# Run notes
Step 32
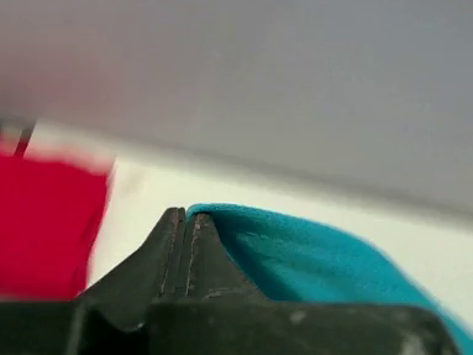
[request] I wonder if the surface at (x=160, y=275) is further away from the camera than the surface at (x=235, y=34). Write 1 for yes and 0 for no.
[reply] 0
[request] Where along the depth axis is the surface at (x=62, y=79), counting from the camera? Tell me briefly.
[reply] About 587 millimeters.
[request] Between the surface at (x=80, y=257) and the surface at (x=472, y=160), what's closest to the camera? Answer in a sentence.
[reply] It's the surface at (x=80, y=257).
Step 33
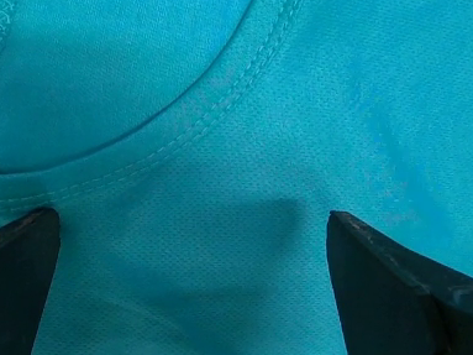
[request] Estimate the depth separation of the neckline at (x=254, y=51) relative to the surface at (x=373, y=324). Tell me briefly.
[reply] 38 millimeters more distance.
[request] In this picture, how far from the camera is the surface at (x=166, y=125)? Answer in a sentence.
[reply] It's 145 millimeters away.
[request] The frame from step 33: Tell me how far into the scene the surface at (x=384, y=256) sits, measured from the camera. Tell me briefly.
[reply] Somewhere near 102 millimeters.
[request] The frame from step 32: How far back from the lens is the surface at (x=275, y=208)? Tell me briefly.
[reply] Roughly 697 millimeters from the viewpoint.
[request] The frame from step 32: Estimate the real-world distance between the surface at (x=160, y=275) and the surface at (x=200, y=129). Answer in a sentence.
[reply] It's about 554 millimeters.
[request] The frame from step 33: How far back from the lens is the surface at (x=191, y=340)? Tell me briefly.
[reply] Close to 178 millimeters.
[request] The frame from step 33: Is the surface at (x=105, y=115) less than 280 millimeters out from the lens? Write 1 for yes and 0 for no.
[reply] 1
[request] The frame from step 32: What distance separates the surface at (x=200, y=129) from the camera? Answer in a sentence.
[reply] It's roughly 638 millimeters from the lens.
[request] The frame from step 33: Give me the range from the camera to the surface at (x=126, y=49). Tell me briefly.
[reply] Close to 134 millimeters.
